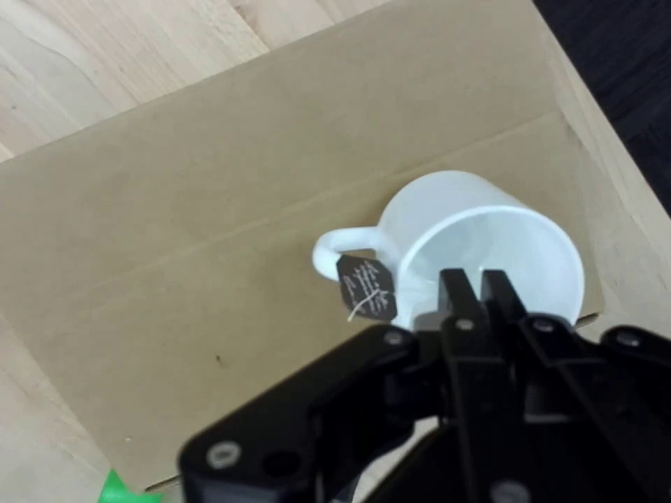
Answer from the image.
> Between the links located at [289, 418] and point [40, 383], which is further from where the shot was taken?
Point [40, 383].
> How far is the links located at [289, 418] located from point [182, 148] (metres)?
About 0.205 metres apart.
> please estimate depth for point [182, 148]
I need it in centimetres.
Around 26.8 centimetres.
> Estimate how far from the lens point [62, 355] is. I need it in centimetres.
I'd estimate 30.4 centimetres.
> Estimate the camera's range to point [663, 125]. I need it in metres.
That's 1.212 metres.
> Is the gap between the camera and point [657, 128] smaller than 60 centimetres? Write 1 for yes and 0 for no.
0
